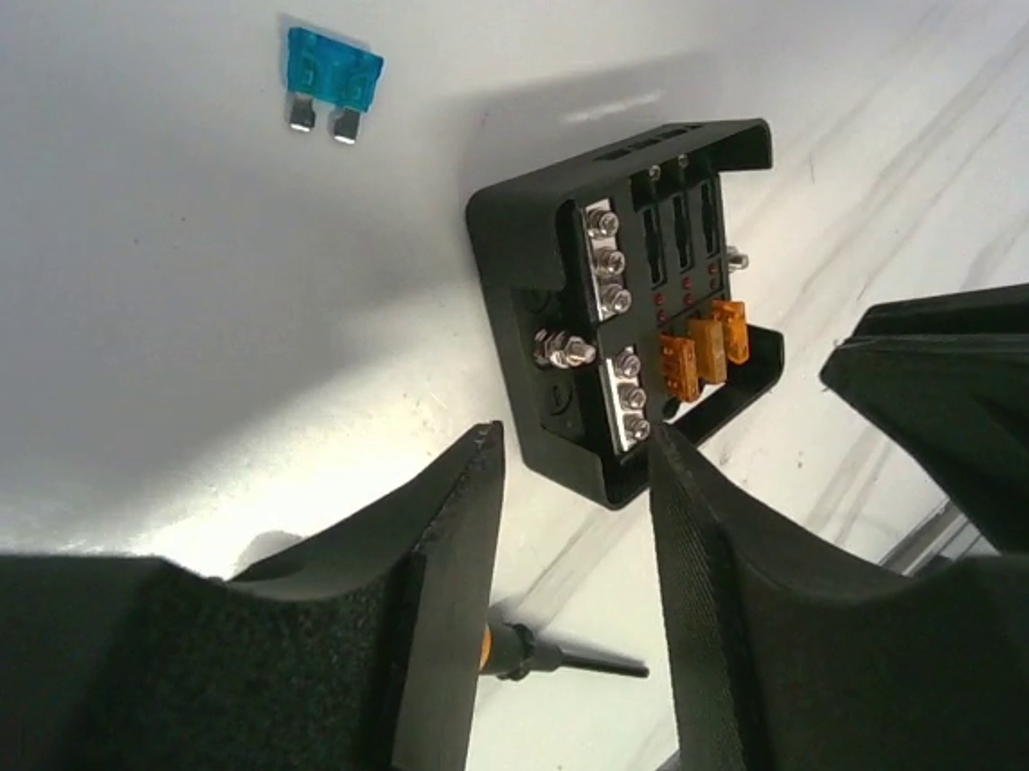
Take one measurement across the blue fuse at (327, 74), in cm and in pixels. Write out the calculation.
True span: about 1.9 cm
Endpoints: (309, 130), (338, 41)
Span in the image = sqrt((338 - 309)^2 + (130 - 41)^2) = 94 px
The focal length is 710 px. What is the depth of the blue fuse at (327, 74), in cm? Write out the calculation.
Depth = focal length * true span / span in the image = 710 * 1.9 / 94 = 14.4 cm
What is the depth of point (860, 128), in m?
0.31
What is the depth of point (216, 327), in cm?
14.0
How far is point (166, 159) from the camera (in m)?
0.13
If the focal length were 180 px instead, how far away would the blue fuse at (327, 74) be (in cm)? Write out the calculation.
Depth = focal length * true span / span in the image = 180 * 1.9 / 94 = 3.6 cm
